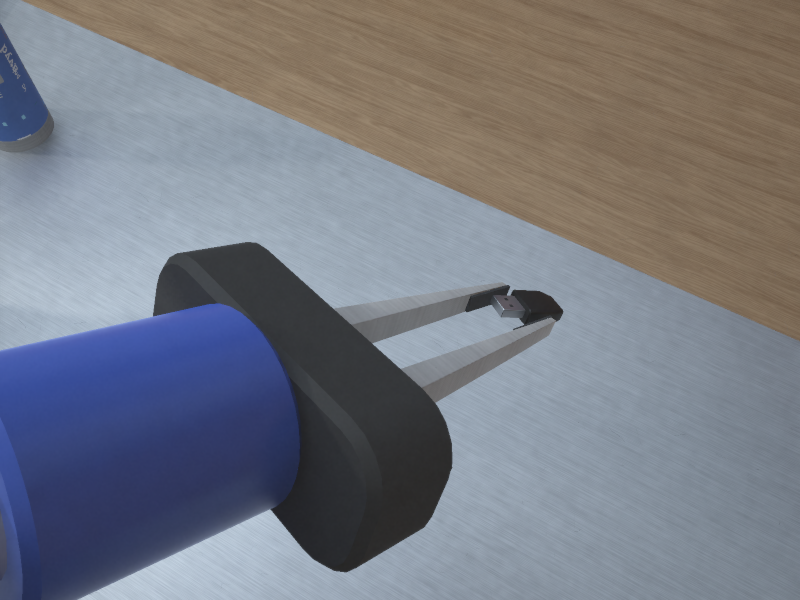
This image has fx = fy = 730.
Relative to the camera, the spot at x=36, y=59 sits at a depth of 769 millimetres.
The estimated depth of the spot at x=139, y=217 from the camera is 661 millimetres.
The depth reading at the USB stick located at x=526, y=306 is 334 millimetres.
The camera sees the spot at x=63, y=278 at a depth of 627 millimetres.
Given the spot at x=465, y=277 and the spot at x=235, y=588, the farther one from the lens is the spot at x=465, y=277.
